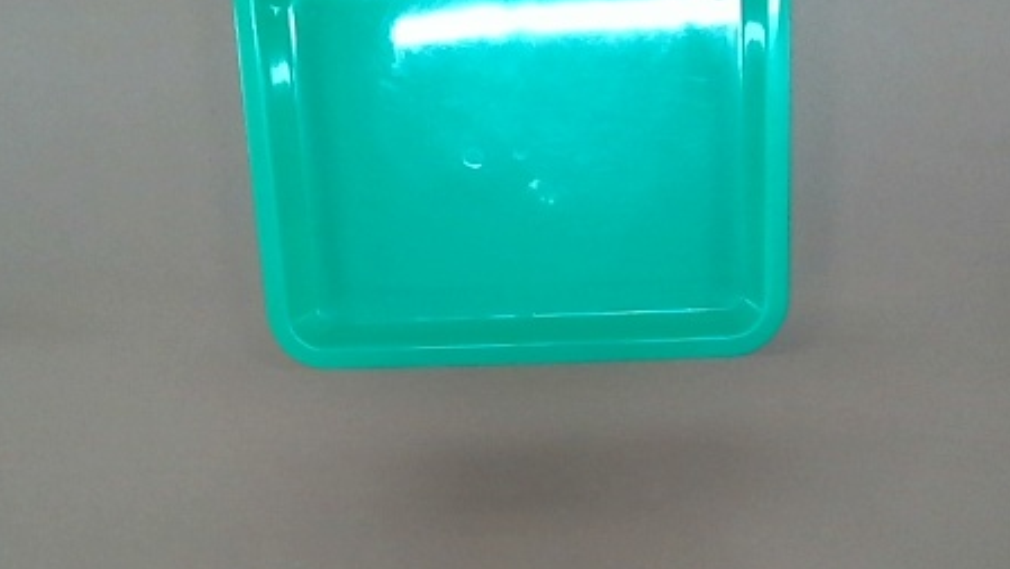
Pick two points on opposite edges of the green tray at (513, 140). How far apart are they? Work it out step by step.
Real span ≈ 33.3 cm
Edges: (250, 158), (789, 133)
Span in the image = sqrt((789 - 250)^2 + (158 - 133)^2) = 540 px
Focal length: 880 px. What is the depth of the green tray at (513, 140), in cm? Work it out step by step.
Depth = focal length * real span / span in the image = 880 * 33.3 / 540 = 54.3 cm
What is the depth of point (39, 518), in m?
0.628
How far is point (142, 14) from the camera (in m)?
0.552
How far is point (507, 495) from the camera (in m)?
0.609
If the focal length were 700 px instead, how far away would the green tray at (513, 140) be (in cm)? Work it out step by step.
Depth = focal length * real span / span in the image = 700 * 33.3 / 540 = 43.2 cm
